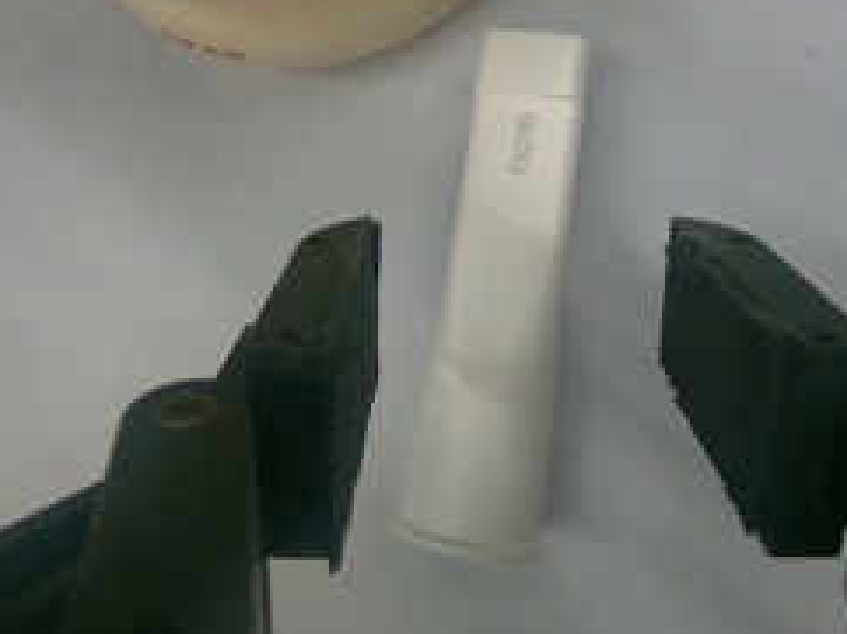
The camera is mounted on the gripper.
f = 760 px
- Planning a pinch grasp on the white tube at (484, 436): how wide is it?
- I'd say 1.9 cm.
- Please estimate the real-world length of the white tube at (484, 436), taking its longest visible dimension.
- close to 8.6 cm
